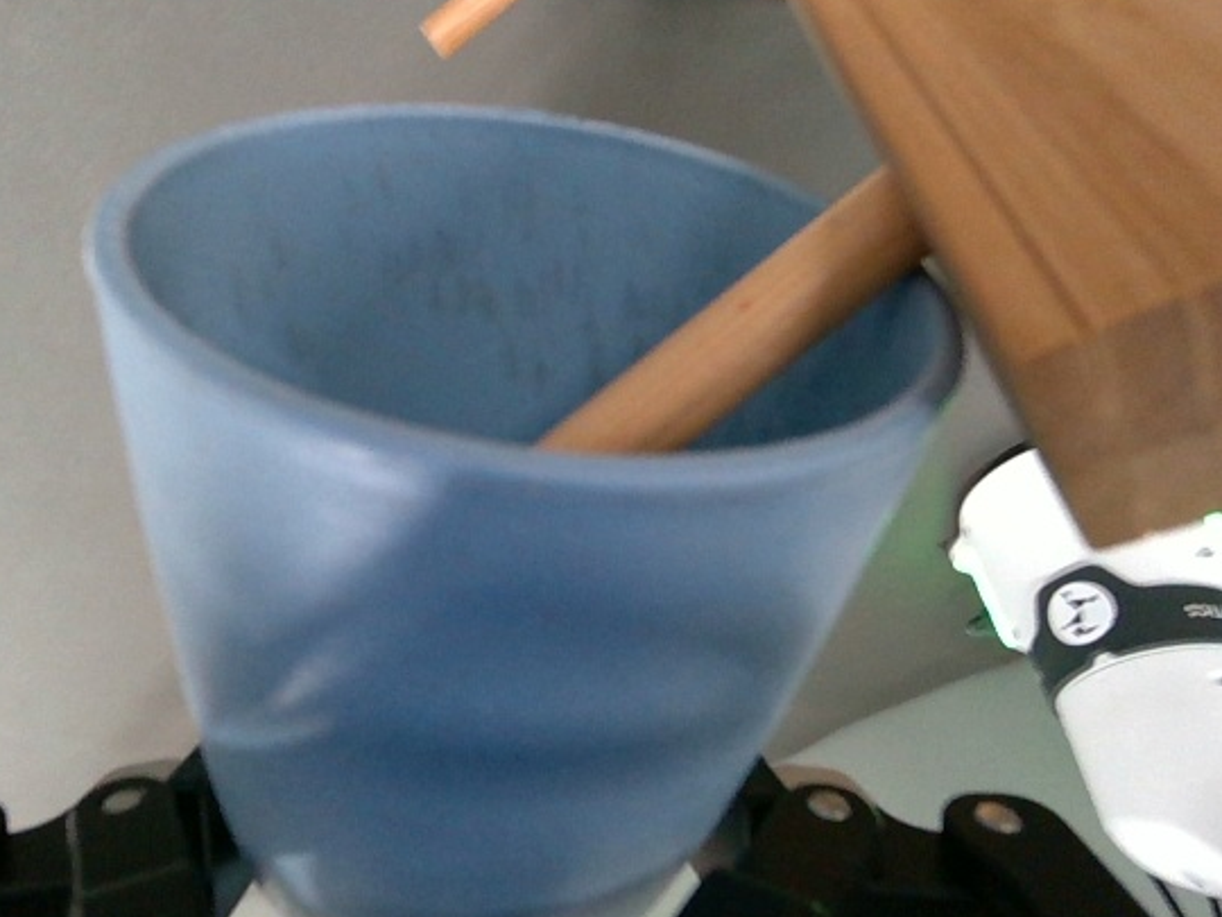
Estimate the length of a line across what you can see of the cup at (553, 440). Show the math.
Actual size ≈ 11.6 cm
Opposite edges: (478, 112), (653, 876)
Size in pixels = √((653 - 478)² + (876 - 112)²) = 784 px
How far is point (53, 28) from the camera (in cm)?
38.9
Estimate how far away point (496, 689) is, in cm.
8.6
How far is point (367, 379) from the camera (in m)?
0.15
